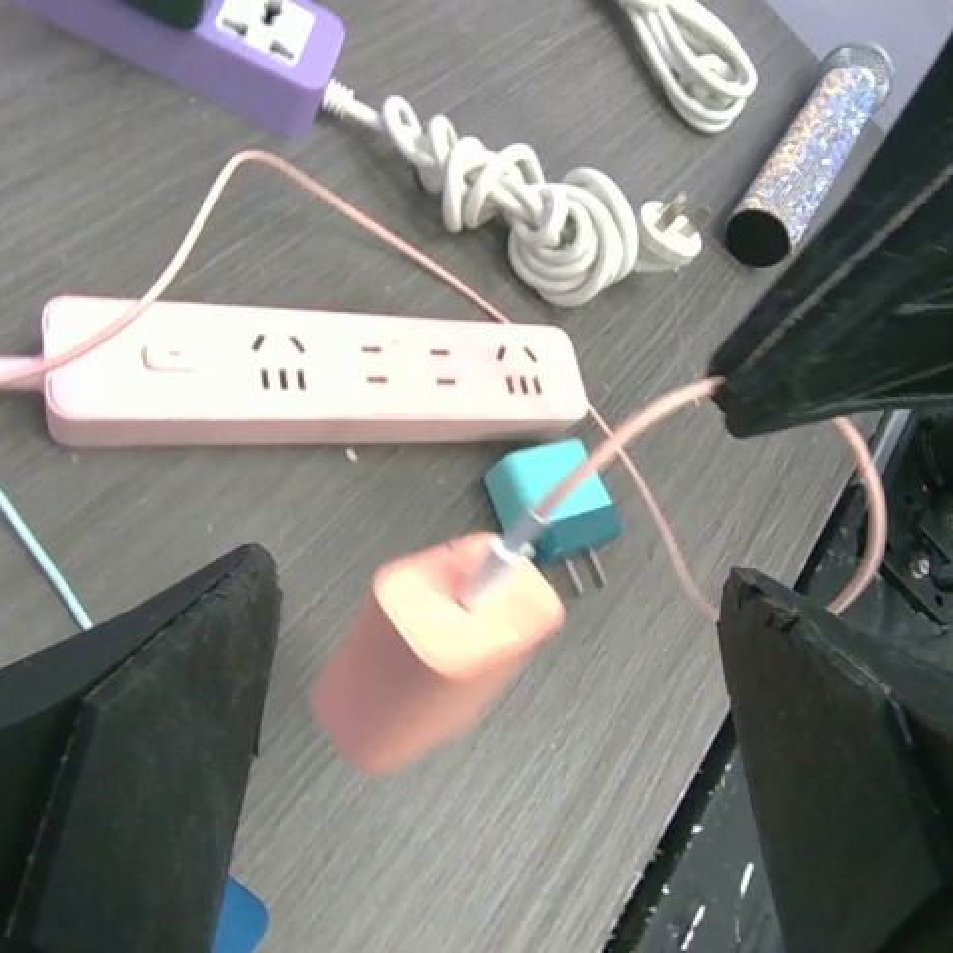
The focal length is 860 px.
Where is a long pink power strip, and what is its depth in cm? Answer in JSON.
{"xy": [217, 372], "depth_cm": 28.9}
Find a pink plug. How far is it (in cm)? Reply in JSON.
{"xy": [433, 654], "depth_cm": 16.1}
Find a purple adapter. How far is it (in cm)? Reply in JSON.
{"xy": [257, 50], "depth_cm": 34.6}
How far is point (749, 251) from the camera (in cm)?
49.0
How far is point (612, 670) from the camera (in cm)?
35.3
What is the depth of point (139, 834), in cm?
9.2
